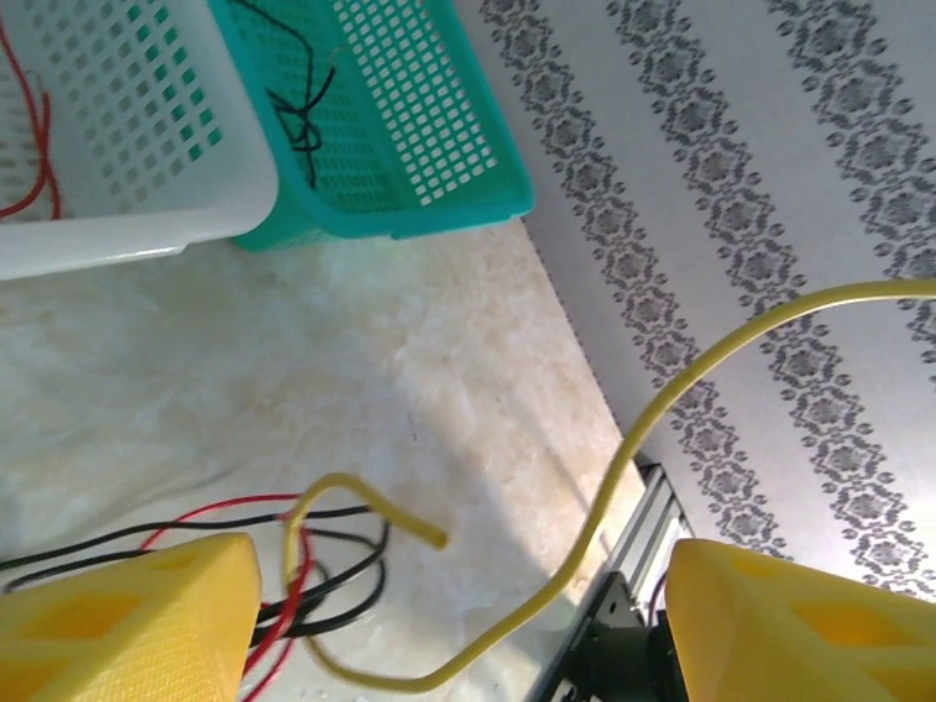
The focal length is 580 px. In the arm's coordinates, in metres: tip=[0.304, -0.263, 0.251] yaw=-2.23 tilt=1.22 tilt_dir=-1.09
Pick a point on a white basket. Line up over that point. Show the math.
White basket: pixel (164, 167)
Where the gripper would land: (16, 651)
Offset right in the picture ≈ -0.030 m (measured in the arm's xy plane; from this camera angle, the point appears right of the landing spot)
Offset up in the picture ≈ 0.207 m
Picture right, in the arm's axes = (cos(yaw), sin(yaw)) = (cos(-2.23), sin(-2.23)) = (-0.612, -0.790)
Picture up, in the arm's axes = (-sin(yaw), cos(yaw)) = (0.790, -0.612)
Move = offset right × picture right + offset up × picture up = -0.030 × (-0.612, -0.790) + 0.207 × (0.790, -0.612) = (0.182, -0.103) m
Target = tip + move = (0.304, -0.263) + (0.182, -0.103) = (0.486, -0.366) m
Distance to move = √(0.182² + (-0.103)²) = 0.209 m
Lined up before the move (within 0.02 m)? 0.209 ≥ 0.02, so no
